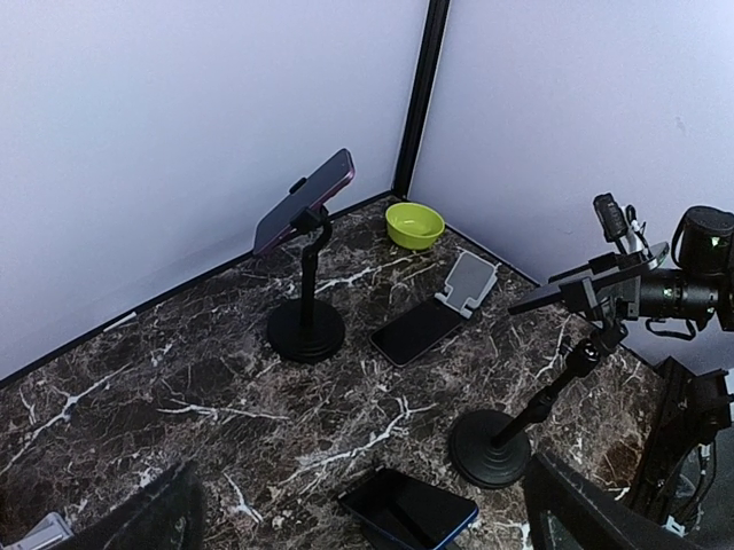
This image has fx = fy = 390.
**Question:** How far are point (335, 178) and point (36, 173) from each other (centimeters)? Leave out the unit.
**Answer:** 36.1

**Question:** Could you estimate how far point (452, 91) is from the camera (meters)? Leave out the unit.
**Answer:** 0.747

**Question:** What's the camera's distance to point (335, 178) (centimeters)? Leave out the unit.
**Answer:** 39.2

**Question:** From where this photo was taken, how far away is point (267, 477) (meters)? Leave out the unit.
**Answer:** 0.401

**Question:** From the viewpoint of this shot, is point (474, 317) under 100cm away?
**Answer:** Yes.

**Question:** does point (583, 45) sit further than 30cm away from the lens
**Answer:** Yes.

